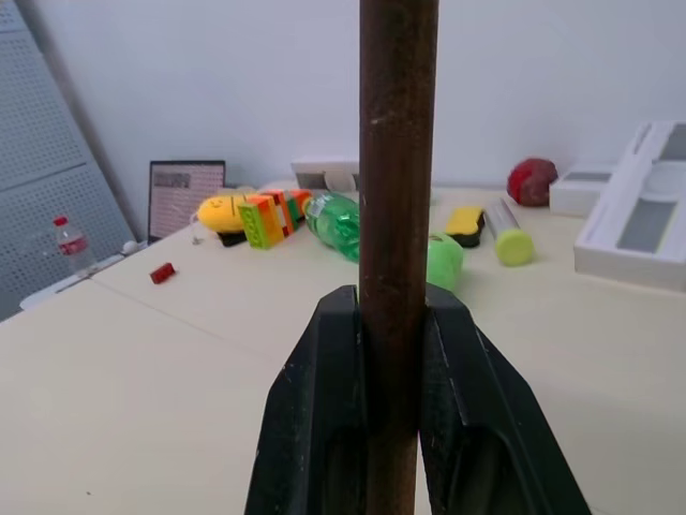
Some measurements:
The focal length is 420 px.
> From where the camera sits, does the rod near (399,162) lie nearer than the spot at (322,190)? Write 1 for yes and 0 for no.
1
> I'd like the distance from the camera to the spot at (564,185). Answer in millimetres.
About 472 millimetres
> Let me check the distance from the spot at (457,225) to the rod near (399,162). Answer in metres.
About 0.422 metres
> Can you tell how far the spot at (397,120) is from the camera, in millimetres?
About 69 millimetres
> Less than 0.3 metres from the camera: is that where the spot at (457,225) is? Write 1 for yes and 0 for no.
0
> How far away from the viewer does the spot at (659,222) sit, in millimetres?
About 341 millimetres
